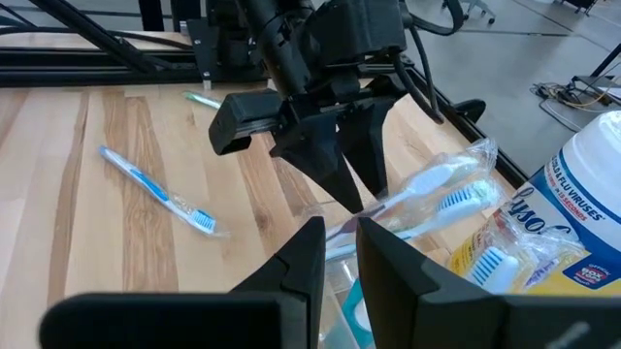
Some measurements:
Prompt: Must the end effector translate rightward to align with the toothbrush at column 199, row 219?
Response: No.

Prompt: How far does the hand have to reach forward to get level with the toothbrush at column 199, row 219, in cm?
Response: 19.9

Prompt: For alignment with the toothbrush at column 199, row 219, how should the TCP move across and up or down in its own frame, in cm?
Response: left 12.8 / down 10.4

